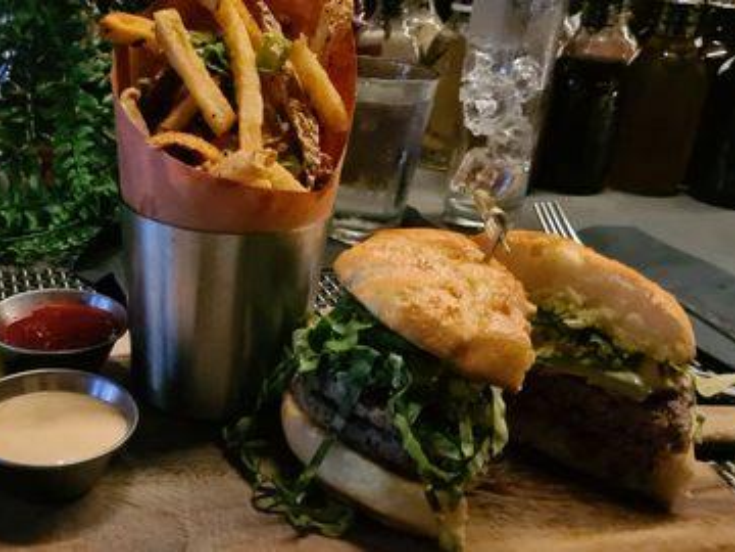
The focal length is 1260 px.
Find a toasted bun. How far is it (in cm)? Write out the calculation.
Location: (601, 293)
Edge pixels: (507, 242), (693, 346)
Span in pixels = √((693 − 507)² + (346 − 242)²) = 213 px
Physical span ≈ 8.2 cm
Depth = focal length × physical span / span in pixels = 1260 × 8.2 / 213 = 48.5 cm
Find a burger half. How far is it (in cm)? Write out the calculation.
Location: (603, 369)
Edge pixels: (546, 234), (660, 503)
Span in pixels = √((660 − 546)² + (503 − 234)²) = 292 px
Physical span ≈ 11.1 cm
Depth = focal length × physical span / span in pixels = 1260 × 11.1 / 292 = 47.9 cm
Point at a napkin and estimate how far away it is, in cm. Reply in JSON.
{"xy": [727, 307], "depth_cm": 60.4}
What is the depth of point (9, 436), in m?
0.434
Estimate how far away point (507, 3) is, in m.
0.652
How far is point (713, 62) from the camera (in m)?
0.760
